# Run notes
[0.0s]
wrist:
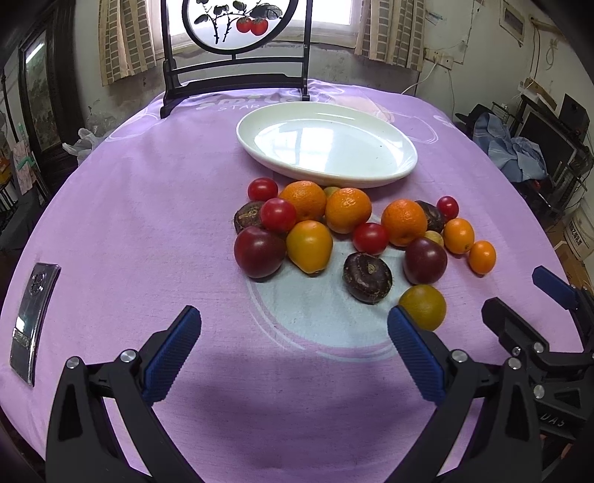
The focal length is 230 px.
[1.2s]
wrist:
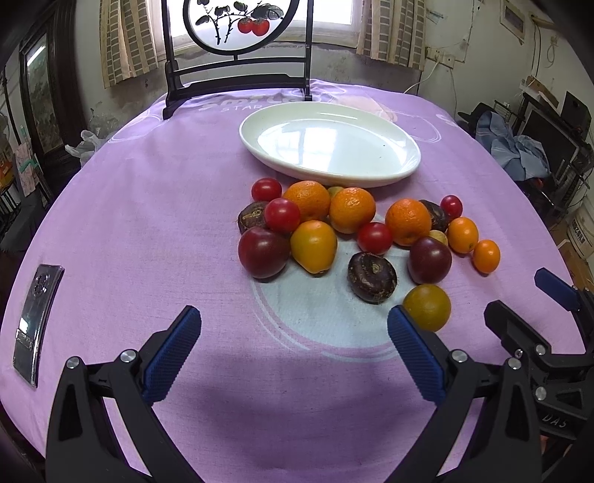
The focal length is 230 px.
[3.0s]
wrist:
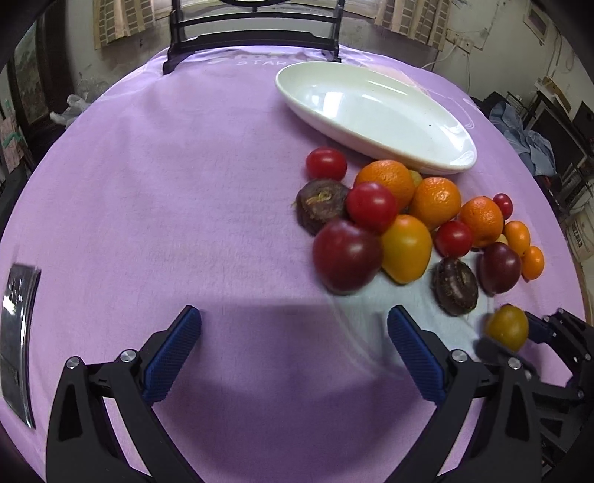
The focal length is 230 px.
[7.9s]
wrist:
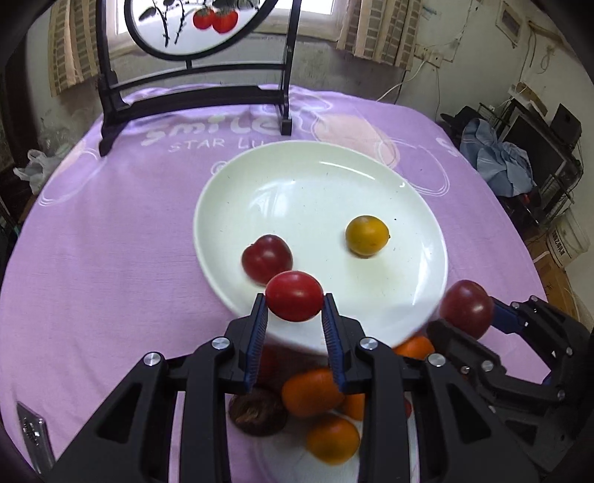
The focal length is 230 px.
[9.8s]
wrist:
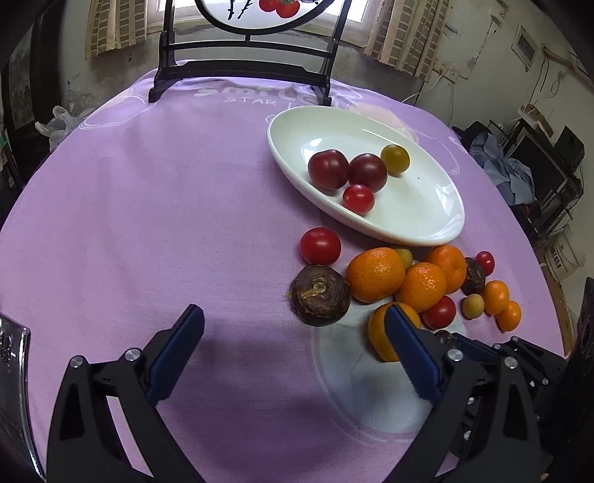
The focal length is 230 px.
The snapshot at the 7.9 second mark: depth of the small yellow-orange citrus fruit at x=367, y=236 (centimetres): 20.0
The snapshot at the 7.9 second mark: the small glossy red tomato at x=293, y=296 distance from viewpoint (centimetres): 11.1
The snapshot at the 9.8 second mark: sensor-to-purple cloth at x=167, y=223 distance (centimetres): 17.2
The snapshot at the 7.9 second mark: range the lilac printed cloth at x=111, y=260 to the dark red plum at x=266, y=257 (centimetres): 17.2
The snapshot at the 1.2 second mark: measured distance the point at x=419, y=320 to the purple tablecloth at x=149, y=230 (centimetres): 26.4
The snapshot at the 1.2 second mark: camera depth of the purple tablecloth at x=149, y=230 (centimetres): 21.1
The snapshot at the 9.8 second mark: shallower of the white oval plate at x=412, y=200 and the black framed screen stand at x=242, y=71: white oval plate
